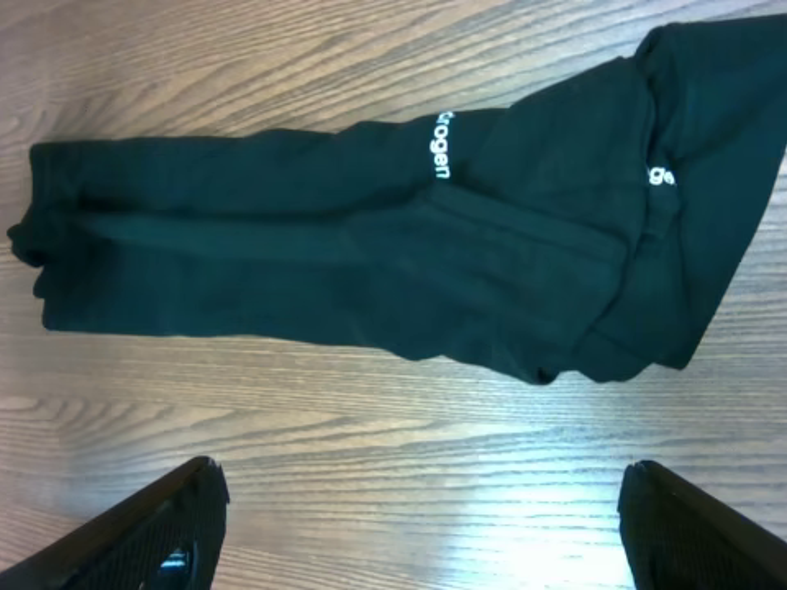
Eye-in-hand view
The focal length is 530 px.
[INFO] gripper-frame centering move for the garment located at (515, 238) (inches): 2.0 to the right; 1.0 down
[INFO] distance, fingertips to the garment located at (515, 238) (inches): 8.7
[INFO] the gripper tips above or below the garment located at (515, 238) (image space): below
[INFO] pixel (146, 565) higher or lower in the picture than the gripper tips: lower
